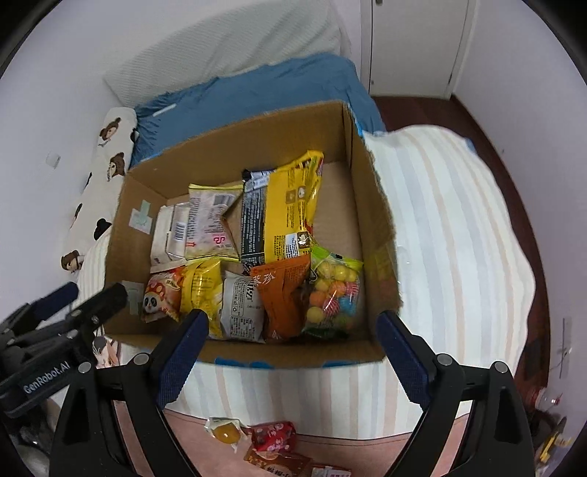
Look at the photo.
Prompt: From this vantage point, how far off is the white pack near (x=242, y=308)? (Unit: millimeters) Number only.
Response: 257

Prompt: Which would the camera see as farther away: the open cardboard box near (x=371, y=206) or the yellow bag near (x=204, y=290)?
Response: yellow bag

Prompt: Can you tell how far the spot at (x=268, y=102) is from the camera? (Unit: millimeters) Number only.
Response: 884

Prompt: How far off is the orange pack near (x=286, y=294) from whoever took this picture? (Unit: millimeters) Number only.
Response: 225

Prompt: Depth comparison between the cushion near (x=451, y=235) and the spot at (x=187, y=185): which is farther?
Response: spot at (x=187, y=185)

